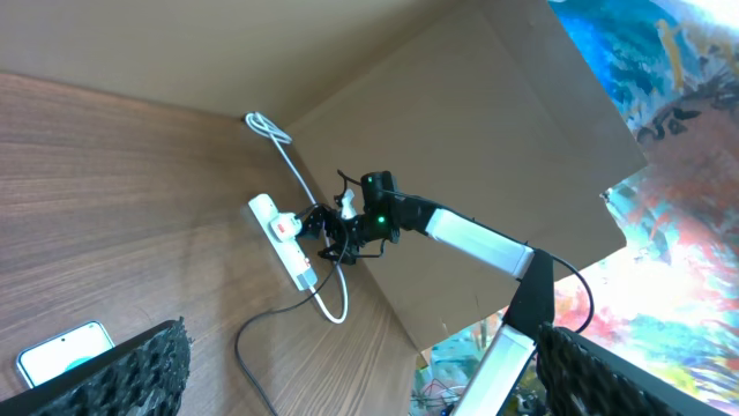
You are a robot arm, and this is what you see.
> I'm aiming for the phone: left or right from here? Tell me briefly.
left
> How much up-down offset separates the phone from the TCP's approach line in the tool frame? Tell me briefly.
173 millimetres down in the tool frame.
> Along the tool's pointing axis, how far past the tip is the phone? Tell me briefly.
149 millimetres or so.
